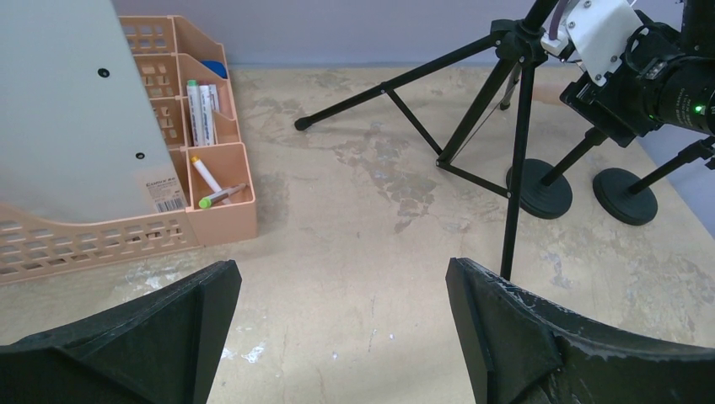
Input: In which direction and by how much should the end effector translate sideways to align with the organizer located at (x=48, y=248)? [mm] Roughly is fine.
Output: left: 298 millimetres
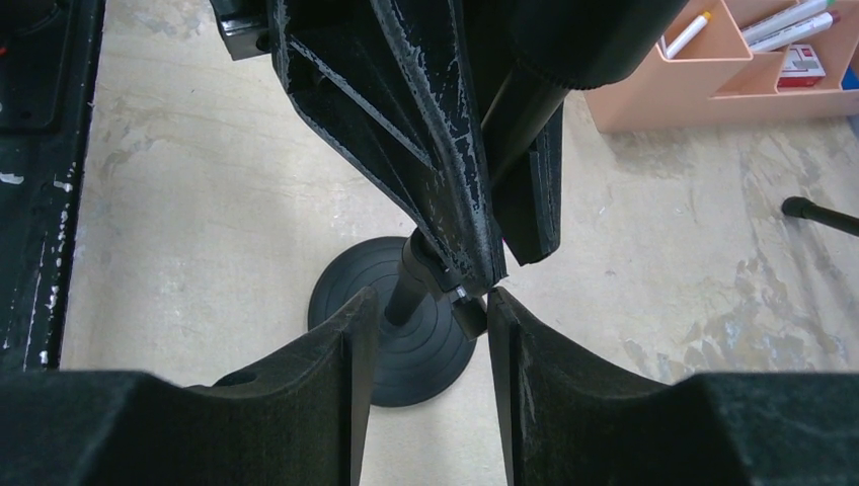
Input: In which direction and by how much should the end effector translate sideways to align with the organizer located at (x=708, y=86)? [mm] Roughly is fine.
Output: right: 220 millimetres
